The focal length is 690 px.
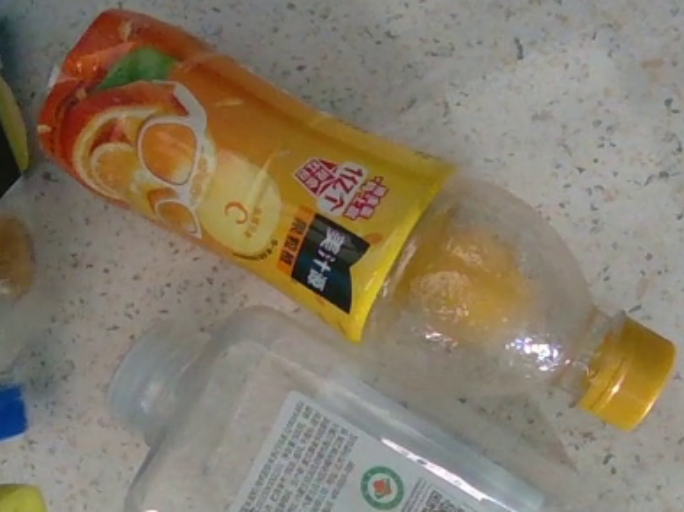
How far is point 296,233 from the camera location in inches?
7.73

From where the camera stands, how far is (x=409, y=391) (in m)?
0.204

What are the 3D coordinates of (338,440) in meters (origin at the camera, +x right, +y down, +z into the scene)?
(-0.001, 0.053, 0.197)

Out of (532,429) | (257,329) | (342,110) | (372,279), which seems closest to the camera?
(372,279)

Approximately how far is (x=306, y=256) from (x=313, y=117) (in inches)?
1.74

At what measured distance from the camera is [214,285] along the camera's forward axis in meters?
0.265

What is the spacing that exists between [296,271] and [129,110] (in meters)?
0.070

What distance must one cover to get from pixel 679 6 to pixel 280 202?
15.3 cm

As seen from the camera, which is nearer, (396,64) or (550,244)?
(550,244)

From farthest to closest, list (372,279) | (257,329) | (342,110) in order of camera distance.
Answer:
1. (342,110)
2. (257,329)
3. (372,279)

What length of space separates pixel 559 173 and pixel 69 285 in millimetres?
193

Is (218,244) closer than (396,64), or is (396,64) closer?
(218,244)

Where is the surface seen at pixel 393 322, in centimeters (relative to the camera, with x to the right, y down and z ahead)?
(1.4, 1.8, 19.2)

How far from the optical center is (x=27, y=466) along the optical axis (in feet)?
0.921

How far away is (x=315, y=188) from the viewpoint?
19.5 cm

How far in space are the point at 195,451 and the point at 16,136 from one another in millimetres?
127

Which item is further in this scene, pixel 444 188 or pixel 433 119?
pixel 433 119

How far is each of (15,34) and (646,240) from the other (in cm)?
26.2

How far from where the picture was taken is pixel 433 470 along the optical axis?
0.191 meters

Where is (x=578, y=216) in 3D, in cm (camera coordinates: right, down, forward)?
(8.1, -1.4, 23.3)

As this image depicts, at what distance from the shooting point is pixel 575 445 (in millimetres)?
229

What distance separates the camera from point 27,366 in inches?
11.12

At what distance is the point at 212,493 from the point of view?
205mm
